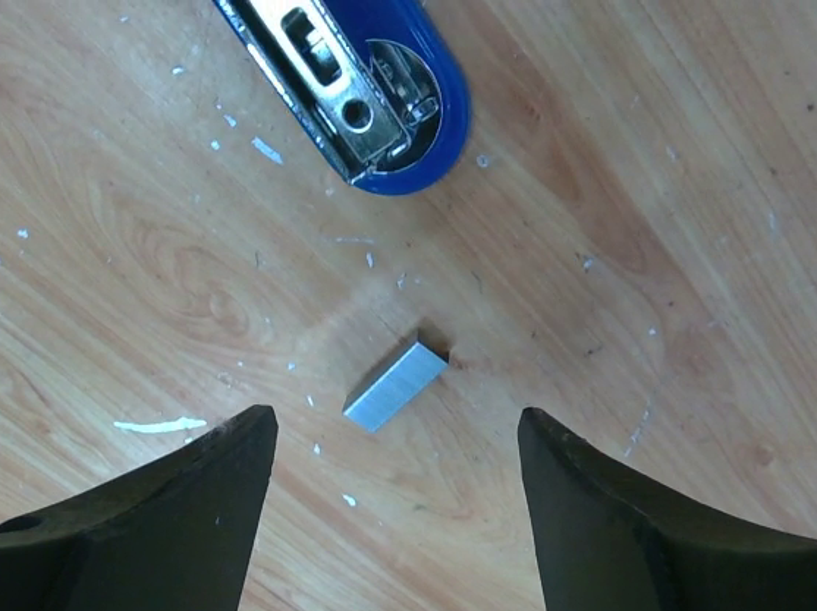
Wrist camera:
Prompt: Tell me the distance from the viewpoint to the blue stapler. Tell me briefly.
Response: 0.098m, roughly.

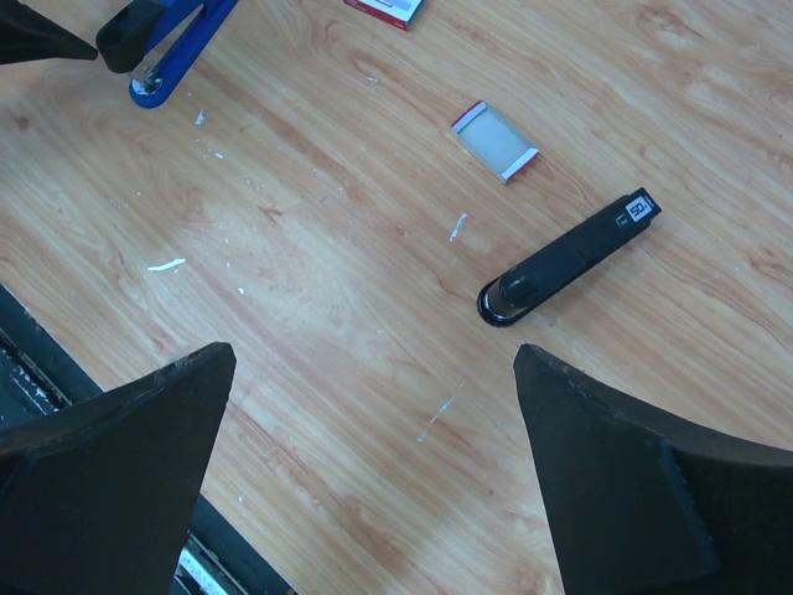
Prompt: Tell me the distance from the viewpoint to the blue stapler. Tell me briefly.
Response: 0.387m, roughly.

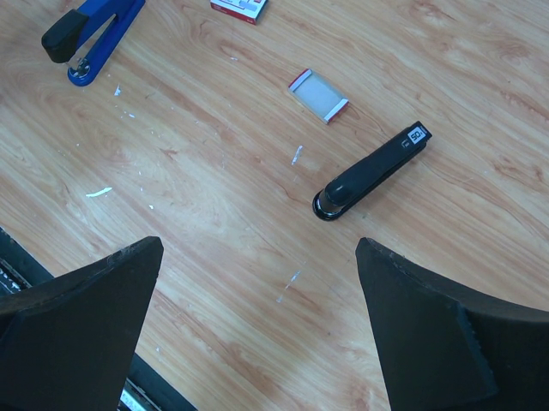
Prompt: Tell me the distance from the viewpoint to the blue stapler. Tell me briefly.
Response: 0.394m, roughly.

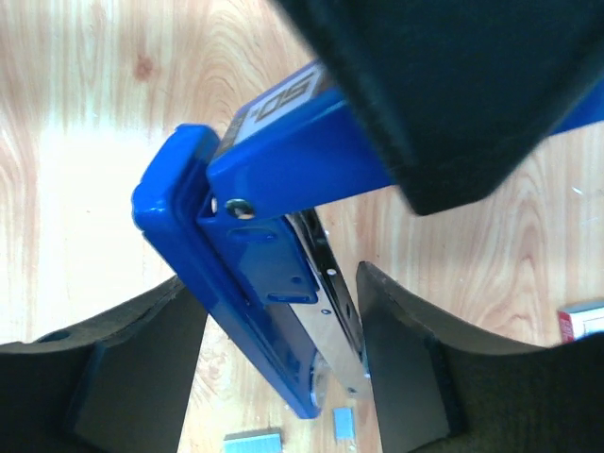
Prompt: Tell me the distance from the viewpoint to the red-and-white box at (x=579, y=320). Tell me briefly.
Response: 0.236m, roughly.

